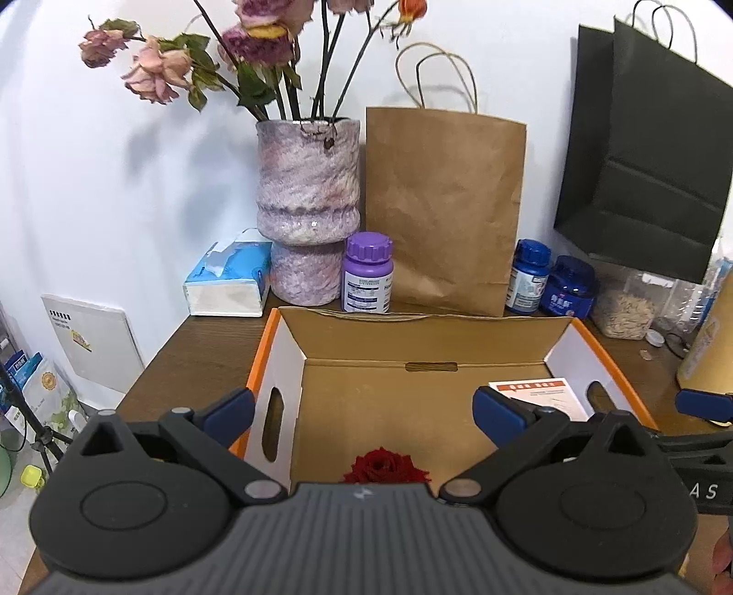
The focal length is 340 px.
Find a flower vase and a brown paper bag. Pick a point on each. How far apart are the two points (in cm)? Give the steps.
Flower vase: pixel (309, 162), depth ~ 34.6 cm
Brown paper bag: pixel (444, 174), depth ~ 38.6 cm
Offset in the image plane ~ 15.6 cm
Depth offset = 38.6 - 34.6 = 4.0 cm
Distance = sqrt(offset in the image plane**2 + depth offset**2) = sqrt(15.6**2 + 4.0**2) = 16.1 cm
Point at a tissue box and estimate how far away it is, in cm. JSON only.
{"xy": [230, 282], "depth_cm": 40.0}
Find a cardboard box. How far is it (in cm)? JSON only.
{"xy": [342, 387], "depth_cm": 33.4}
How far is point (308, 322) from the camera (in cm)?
33.2
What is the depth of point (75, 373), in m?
0.87
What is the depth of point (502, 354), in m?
0.36
